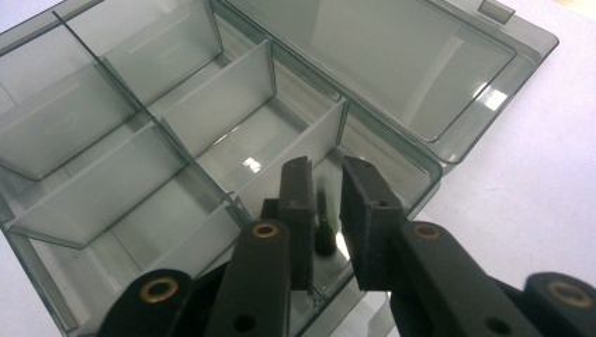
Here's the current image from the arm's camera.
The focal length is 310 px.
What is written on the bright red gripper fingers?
The gripper fingers are black rather than red, and no writing can be seen on them.
Now find how far the box at (176,90) is from the spot at (331,35). (in mm) Return JSON.
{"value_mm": 104}
the spot at (331,278) further than 300 millimeters from cam
Return JSON.
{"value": false}
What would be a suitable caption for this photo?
A black gripper reaches into an open, see-through plastic organizer on a pale surface.
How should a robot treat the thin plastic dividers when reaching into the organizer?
It should move in gently from above and avoid pushing sideways against them.
Depth to the box at (176,90), please. (in mm) Return JSON.
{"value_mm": 182}
